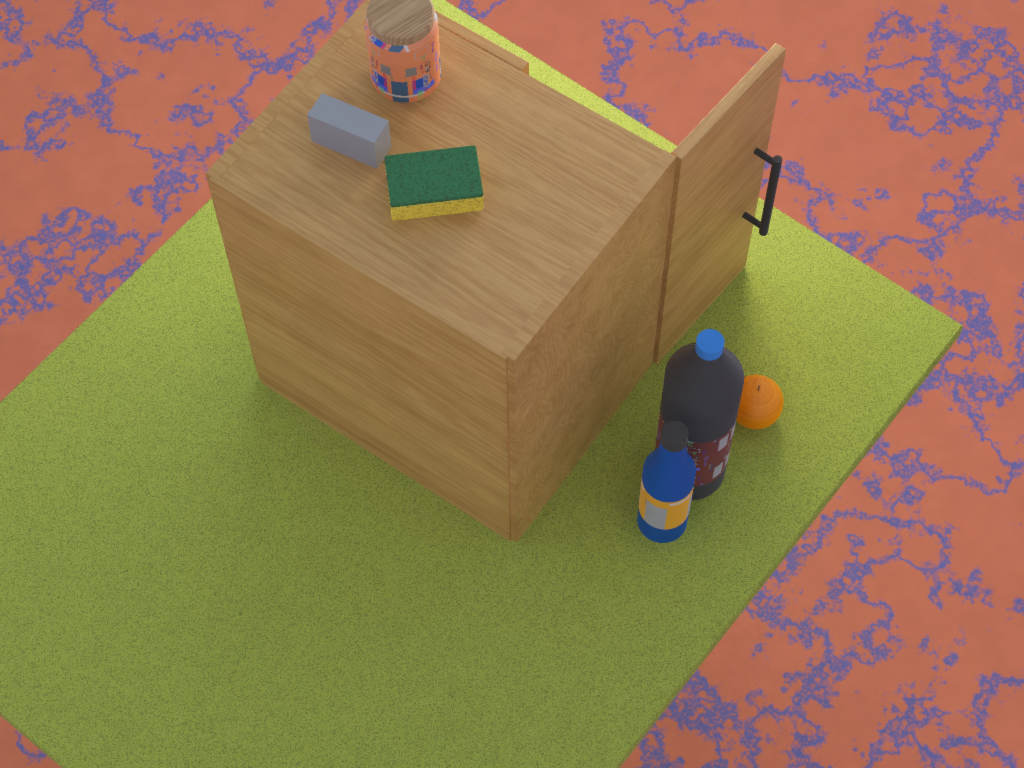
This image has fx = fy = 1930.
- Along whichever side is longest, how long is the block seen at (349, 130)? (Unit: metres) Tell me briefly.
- Best guess, 0.09 m.
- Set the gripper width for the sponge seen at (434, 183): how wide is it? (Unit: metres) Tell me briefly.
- Something like 0.09 m.
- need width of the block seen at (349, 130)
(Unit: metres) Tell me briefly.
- Around 0.05 m across.
